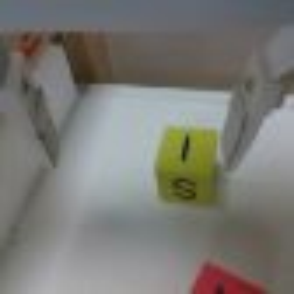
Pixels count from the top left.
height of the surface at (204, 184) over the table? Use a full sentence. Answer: The surface at (204, 184) is 2.5 cm above the table.
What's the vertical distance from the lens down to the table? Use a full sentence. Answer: The lens's height over the table is 20.6 cm.
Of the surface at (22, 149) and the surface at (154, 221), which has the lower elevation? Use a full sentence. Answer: The one that's lower is the surface at (154, 221).
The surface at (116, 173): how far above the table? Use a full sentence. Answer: Relative to the table, the height of the surface at (116, 173) is 0.0 cm.
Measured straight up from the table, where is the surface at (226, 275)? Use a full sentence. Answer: Measured up from the table, the surface at (226, 275) is at 3.4 cm.
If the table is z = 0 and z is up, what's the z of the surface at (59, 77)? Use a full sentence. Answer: Measured up from the table, the surface at (59, 77) is at 3.5 cm.
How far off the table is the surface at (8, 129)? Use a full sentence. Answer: Relative to the table, the height of the surface at (8, 129) is 5.3 cm.
